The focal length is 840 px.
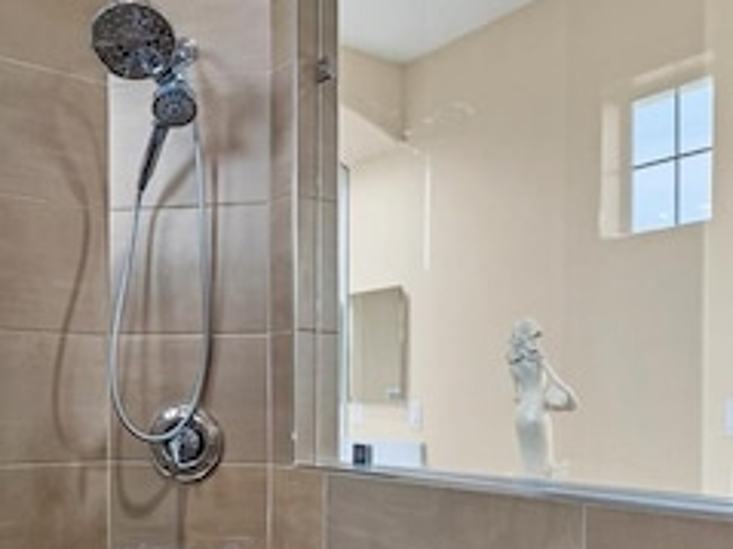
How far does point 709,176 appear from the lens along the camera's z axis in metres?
2.66

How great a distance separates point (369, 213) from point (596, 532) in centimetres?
115

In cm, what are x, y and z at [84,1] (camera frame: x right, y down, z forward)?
(-65, -61, 193)

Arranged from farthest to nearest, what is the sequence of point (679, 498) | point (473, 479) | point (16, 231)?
point (16, 231), point (473, 479), point (679, 498)

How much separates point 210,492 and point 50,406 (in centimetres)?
40

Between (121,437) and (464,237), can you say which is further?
(464,237)

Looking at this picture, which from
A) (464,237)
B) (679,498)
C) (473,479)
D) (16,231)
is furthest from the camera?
(464,237)

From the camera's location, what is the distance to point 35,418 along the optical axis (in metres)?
1.74

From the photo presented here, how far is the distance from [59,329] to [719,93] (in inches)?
78.7

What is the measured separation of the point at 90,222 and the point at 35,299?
8.6 inches

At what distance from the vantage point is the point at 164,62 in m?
1.78

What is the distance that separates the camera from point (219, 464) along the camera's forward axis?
1.81 m

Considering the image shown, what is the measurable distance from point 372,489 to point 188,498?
0.47 metres

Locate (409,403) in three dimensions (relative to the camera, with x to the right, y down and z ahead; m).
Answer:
(0.09, 0.32, 2.05)

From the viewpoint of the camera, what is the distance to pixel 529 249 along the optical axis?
9.10 ft

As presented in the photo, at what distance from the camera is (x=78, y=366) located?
181 centimetres

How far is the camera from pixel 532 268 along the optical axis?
2.71 meters

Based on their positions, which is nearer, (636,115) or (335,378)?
(335,378)

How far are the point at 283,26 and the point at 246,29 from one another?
88 mm

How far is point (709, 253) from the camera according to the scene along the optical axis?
2.65 m

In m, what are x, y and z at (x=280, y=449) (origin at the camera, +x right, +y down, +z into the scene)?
(-0.19, 0.39, 1.79)

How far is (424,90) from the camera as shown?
2.74 metres

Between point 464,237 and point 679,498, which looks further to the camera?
point 464,237
